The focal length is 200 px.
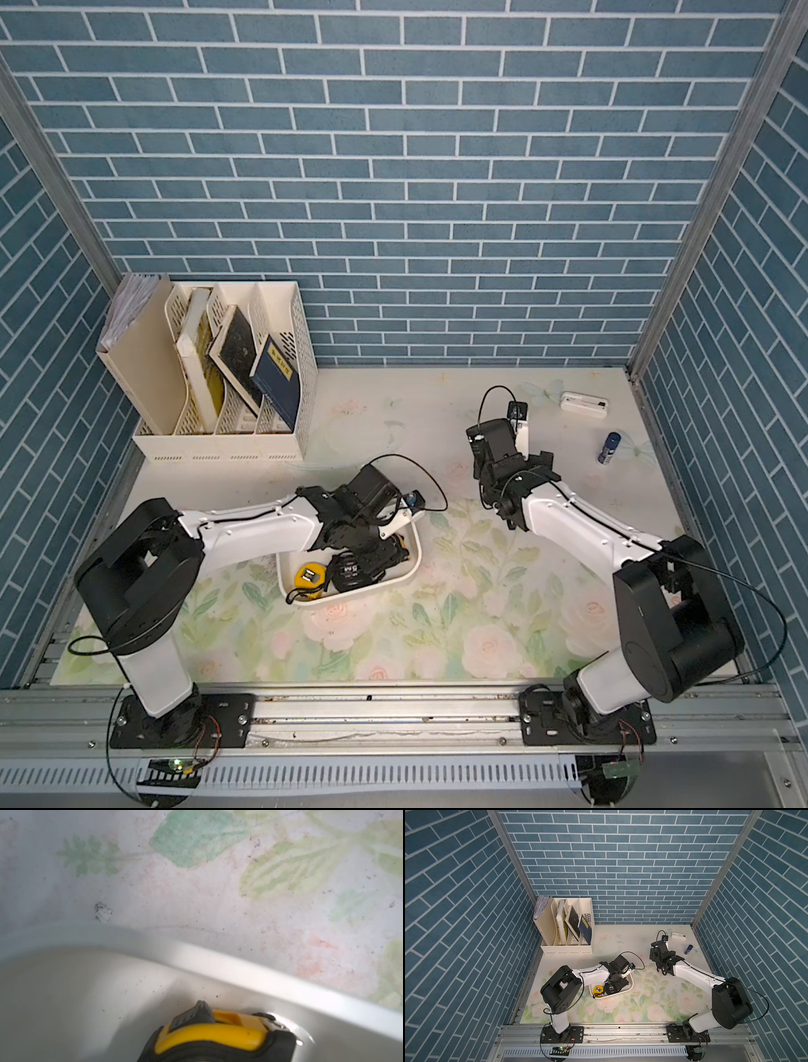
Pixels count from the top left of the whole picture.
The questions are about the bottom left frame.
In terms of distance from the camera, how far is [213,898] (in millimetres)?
107

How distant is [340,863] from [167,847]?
9.2 centimetres

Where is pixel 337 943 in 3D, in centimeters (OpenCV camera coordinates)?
(7.2, 0.4, 10.3)

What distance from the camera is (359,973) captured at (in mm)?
102

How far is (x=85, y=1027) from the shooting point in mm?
102

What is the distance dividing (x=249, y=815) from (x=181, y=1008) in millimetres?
102

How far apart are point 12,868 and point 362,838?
0.187 meters

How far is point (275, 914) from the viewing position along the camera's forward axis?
0.106 metres

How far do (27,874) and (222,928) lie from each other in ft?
0.361

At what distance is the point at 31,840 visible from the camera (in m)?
0.112

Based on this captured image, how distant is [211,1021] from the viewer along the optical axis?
0.073 m

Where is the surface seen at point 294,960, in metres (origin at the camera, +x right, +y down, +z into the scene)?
(0.050, 0.013, 0.104)

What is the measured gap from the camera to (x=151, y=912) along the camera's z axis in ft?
0.354

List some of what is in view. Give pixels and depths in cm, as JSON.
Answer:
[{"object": "black-yellow tape", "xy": [210, 1051], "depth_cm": 6.5}]

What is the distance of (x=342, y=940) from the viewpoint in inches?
4.07
